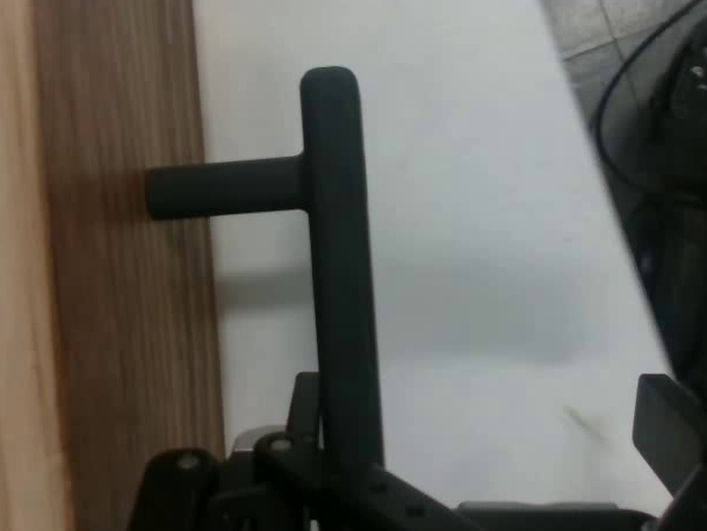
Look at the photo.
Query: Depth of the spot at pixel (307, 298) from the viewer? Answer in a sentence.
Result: It's 9.7 in away.
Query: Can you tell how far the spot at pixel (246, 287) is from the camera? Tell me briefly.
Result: 9.7 in from the camera.
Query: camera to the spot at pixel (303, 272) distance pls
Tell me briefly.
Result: Somewhere near 9.7 in.
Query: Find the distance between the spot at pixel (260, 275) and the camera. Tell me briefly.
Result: Looks like 9.7 in.
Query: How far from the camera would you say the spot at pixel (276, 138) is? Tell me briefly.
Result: Close to 9.6 in.
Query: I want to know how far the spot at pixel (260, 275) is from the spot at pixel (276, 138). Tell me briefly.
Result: Roughly 1.9 in in a straight line.
